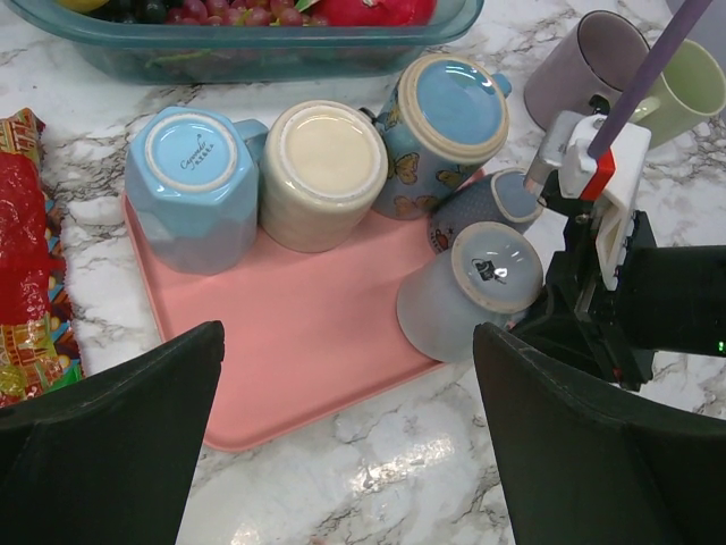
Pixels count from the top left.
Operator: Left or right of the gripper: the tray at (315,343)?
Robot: Left.
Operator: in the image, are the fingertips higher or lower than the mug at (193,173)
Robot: Lower.
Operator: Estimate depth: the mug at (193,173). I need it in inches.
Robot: 9.4 inches.
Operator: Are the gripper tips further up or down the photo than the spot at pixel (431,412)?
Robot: Up.
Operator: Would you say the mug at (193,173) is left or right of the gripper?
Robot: Left.
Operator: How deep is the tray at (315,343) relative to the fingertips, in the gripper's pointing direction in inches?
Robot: 4.0 inches.
